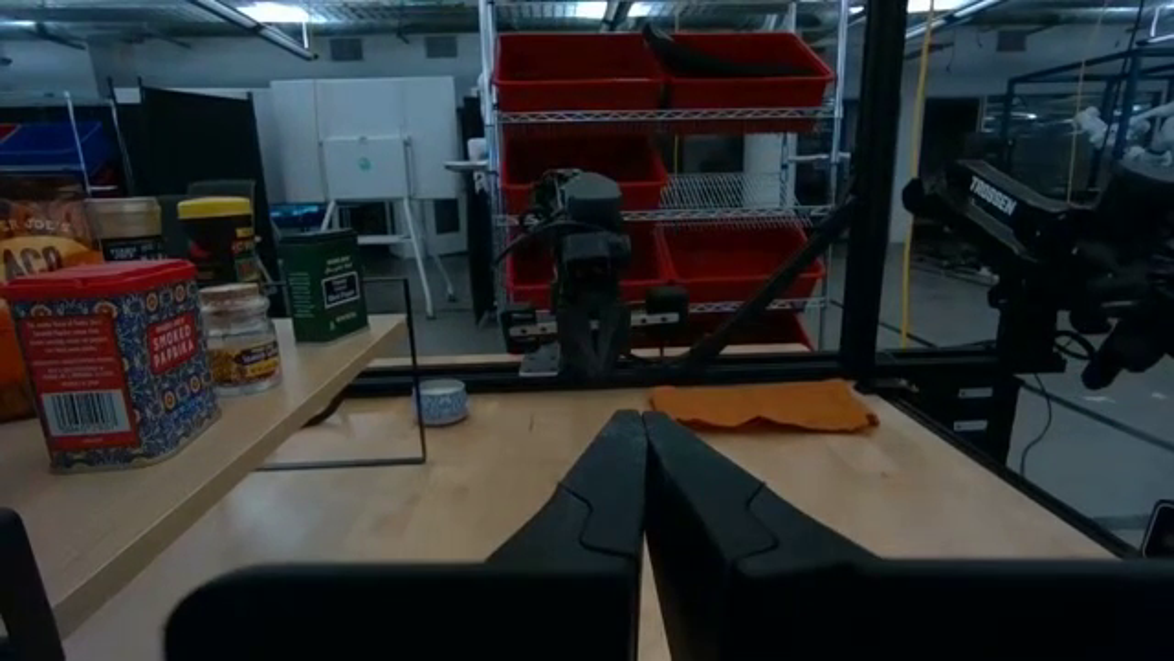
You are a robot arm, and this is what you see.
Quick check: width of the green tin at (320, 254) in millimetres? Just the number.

57

